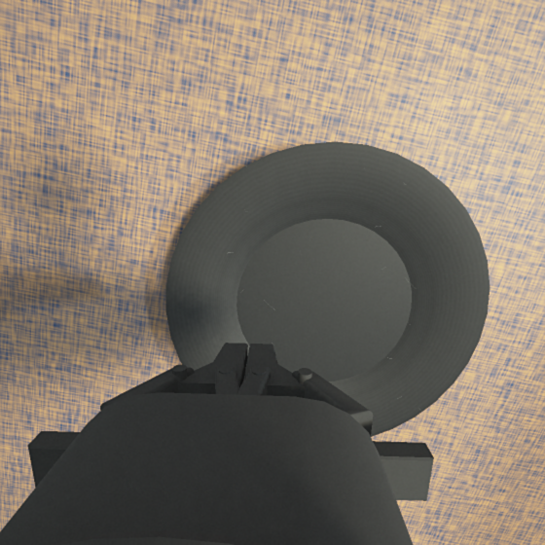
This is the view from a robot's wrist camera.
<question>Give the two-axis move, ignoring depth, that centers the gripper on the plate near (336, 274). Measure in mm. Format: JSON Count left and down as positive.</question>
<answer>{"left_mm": -49, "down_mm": -14}</answer>
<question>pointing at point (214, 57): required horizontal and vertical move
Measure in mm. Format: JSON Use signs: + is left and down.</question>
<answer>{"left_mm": 24, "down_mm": -137}</answer>
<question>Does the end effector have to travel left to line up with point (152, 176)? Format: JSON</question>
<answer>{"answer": true}</answer>
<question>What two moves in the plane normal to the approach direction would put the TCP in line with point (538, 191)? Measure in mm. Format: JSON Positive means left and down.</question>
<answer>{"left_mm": -169, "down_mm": -66}</answer>
